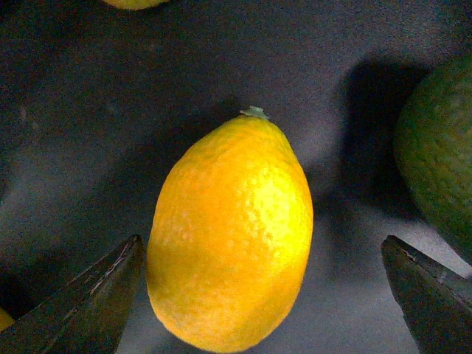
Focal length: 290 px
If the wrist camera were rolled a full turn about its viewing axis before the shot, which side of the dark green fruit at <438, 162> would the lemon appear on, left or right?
left
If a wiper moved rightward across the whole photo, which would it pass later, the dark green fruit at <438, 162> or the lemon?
the dark green fruit
